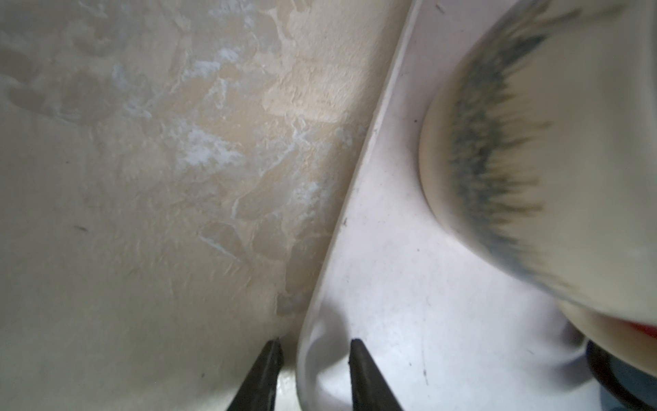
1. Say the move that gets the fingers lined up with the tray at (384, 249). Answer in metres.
0.032 meters right and 0.022 meters up in the tool frame.
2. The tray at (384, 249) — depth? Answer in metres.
Estimated at 0.103 meters.
